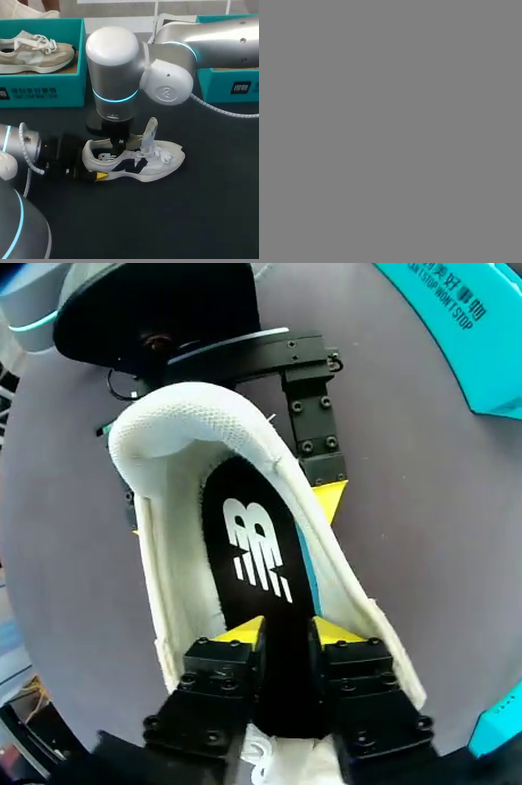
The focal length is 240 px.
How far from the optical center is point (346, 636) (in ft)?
0.29

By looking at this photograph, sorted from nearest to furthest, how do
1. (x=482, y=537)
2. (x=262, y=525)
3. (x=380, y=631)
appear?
(x=380, y=631)
(x=262, y=525)
(x=482, y=537)

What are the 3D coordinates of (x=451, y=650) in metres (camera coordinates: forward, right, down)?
(0.152, 0.181, 0.124)

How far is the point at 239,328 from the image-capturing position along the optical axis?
85 millimetres

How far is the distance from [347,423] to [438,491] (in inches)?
3.73

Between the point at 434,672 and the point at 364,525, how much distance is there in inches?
6.70

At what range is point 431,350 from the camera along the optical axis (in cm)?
15.8

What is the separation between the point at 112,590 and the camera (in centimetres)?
17.4

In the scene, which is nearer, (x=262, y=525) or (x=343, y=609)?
(x=343, y=609)

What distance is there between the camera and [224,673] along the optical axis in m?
0.07

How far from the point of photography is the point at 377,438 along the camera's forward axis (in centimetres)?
16.2

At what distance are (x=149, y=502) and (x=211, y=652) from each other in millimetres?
61

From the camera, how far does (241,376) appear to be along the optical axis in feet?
0.30

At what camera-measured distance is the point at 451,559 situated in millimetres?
155

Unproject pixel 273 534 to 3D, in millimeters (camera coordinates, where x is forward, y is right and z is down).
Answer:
(127, 7, 5)

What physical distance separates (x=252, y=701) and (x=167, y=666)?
0.122 feet

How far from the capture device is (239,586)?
0.431ft

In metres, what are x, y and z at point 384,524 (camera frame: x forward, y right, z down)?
(0.160, 0.091, 0.000)

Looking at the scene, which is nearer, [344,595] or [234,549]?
[344,595]

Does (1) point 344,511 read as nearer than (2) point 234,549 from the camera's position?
No

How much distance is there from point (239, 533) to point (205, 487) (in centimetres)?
3.1

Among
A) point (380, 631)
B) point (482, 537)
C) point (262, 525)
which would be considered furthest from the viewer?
point (482, 537)

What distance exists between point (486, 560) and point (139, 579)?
12.36 inches
